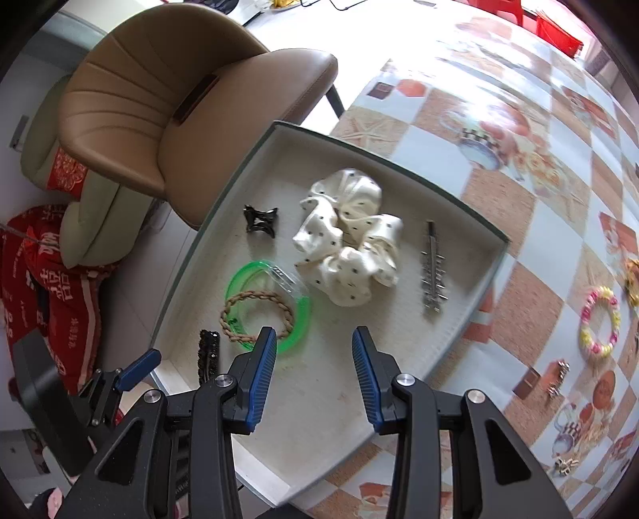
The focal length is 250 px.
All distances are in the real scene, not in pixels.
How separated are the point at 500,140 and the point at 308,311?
229 millimetres

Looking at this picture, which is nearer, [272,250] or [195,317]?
[272,250]

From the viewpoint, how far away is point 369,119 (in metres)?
0.190

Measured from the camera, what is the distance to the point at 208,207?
1.314ft

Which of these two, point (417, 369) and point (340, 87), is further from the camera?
point (340, 87)

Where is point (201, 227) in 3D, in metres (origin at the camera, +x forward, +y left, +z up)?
(0.198, 0.098, 0.039)

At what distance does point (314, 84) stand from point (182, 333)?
474 millimetres

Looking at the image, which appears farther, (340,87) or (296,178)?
(340,87)

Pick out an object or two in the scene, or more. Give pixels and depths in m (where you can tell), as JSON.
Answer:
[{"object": "ring", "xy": [600, 325]}, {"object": "tray", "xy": [485, 280], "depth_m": 0.128}]

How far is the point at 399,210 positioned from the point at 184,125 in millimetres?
589

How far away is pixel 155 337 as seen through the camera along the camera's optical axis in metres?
0.213

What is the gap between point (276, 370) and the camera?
0.191m

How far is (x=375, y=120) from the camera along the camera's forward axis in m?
0.189

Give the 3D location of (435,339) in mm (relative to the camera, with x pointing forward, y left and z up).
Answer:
(154, -87, -47)

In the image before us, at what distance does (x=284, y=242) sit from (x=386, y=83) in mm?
195

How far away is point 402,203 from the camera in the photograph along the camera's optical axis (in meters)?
0.165

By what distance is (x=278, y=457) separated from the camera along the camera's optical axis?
184mm

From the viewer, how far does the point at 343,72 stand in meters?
0.829
